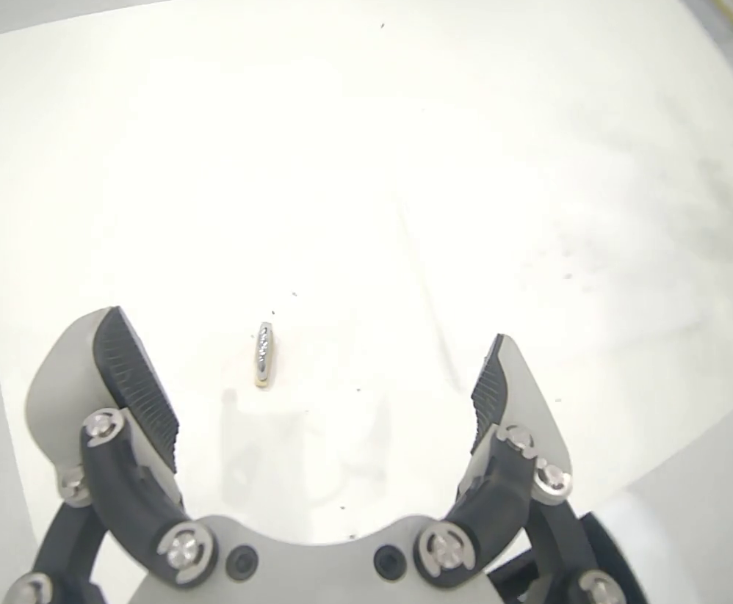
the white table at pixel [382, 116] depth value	13.6 inches
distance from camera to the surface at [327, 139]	12.8 inches
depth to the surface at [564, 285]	13.7 inches
